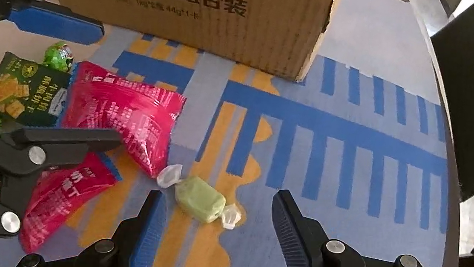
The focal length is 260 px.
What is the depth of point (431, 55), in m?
0.213
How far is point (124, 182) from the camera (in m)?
0.144
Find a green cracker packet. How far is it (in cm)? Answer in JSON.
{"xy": [27, 92], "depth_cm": 14.6}
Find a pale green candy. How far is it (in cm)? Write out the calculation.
Position in the image: (195, 196)
Opposite edges: (177, 183), (219, 214)
Span in the image = sqrt((219 - 177)^2 + (214 - 183)^2) = 52 px
True span ≈ 2.8 cm
Distance from the camera = focal length * true span / span in the image = 260 * 2.8 / 52 = 14.0 cm
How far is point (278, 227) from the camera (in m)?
0.110
